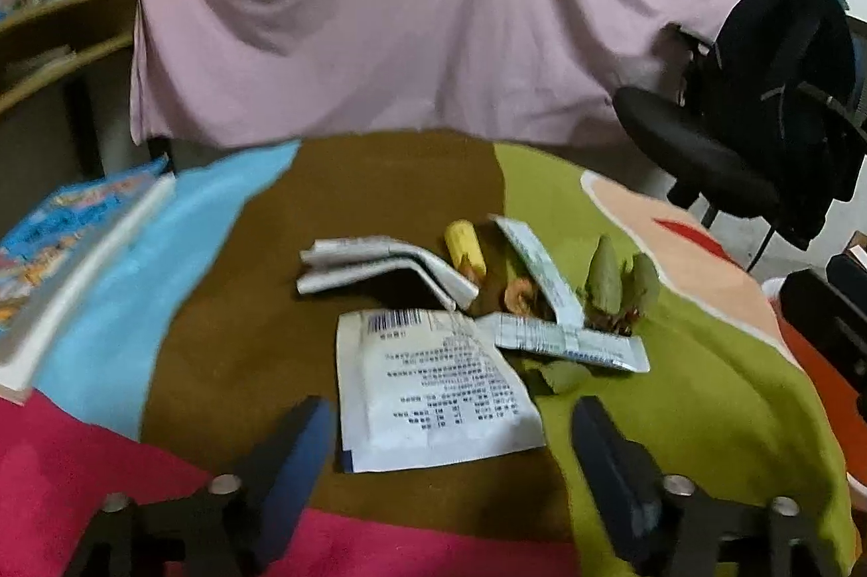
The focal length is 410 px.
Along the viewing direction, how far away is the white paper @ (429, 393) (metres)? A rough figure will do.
Estimated at 0.13 m.
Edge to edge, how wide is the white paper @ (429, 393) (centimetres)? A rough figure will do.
About 6 cm, judging by the image.
